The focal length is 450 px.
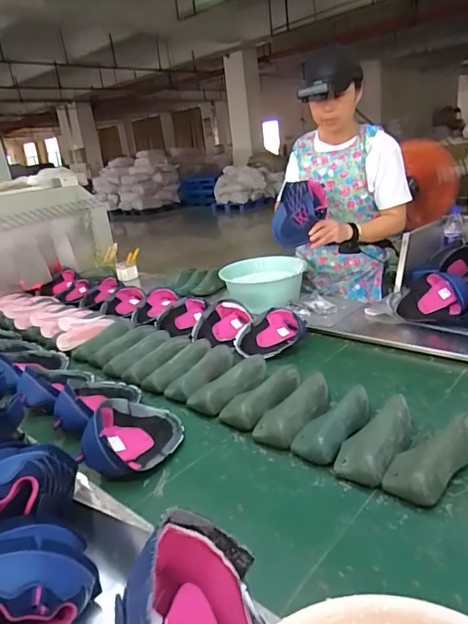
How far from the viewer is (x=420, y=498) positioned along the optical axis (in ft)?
2.290

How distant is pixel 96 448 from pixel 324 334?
2.517ft

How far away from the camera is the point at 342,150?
1540 mm

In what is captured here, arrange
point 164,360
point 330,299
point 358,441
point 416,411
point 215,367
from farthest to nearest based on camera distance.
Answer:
1. point 330,299
2. point 164,360
3. point 215,367
4. point 416,411
5. point 358,441

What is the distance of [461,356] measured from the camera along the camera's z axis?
3.665 feet

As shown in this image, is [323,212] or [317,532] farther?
[323,212]

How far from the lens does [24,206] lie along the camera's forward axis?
83.21 inches

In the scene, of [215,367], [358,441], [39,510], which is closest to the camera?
[39,510]

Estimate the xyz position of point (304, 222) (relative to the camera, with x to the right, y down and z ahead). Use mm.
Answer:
(218, -278, 1389)

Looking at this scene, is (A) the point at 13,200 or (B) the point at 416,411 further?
(A) the point at 13,200

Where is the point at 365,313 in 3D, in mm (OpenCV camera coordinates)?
(421, 4, 1435)

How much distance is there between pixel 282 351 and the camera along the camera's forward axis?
126.5cm

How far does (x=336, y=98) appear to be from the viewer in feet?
4.569

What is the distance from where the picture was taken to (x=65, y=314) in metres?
1.681

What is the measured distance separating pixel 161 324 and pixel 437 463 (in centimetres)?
103.0

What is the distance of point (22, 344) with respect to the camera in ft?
4.961

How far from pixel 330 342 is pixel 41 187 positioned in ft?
5.392

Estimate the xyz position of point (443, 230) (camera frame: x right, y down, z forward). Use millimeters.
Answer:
(804, -313, 1722)

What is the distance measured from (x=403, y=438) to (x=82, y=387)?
74.9 centimetres

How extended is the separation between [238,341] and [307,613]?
954 millimetres

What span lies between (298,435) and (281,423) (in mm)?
49

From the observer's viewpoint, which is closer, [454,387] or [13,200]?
[454,387]

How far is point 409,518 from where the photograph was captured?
692 mm
